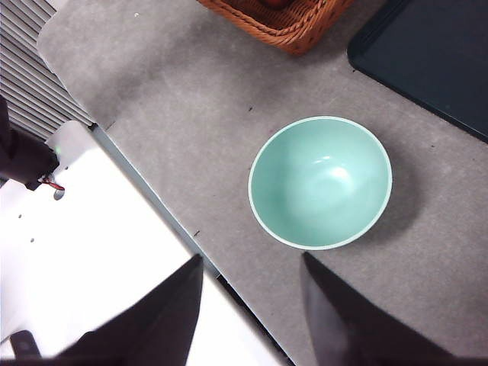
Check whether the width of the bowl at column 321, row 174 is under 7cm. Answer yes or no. No.
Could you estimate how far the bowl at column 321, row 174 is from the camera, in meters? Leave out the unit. 0.345
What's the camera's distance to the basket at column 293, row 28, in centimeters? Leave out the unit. 34.5
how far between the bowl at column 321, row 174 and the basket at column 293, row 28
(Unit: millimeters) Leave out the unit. 149
